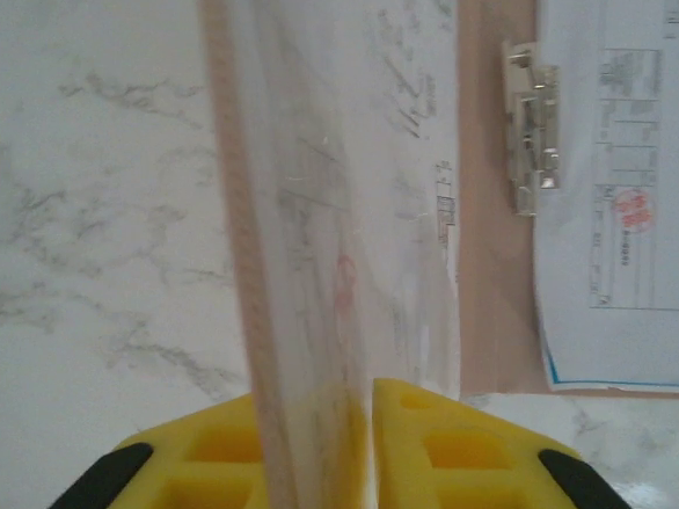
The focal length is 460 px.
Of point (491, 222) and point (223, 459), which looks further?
point (491, 222)

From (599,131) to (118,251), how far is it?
30.1 cm

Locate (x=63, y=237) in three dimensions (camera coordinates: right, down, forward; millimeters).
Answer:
(-181, -11, 296)

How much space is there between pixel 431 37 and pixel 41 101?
25.2 cm

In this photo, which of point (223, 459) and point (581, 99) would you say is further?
point (581, 99)

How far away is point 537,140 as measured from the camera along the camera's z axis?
0.261 meters

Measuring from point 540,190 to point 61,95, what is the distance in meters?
0.307

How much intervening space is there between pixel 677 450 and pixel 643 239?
0.400 feet

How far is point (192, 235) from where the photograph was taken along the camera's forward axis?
0.939ft

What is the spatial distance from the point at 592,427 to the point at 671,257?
0.350 feet

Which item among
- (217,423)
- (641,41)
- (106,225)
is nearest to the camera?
(217,423)

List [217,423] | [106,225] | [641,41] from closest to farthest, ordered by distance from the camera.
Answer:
[217,423]
[641,41]
[106,225]

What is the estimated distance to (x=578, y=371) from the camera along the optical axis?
0.259 metres

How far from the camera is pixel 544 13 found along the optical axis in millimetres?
260

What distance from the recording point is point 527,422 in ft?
0.863

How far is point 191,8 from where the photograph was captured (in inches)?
11.22

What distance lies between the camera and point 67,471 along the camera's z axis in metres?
0.298

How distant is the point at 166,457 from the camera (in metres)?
0.061

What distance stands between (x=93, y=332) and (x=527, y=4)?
33.5cm

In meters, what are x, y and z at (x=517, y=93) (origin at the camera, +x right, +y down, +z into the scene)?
(0.103, -0.093, 0.262)

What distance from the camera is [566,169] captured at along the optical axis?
25.9 cm

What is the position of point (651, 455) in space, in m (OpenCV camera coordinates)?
(0.180, 0.115, 0.255)
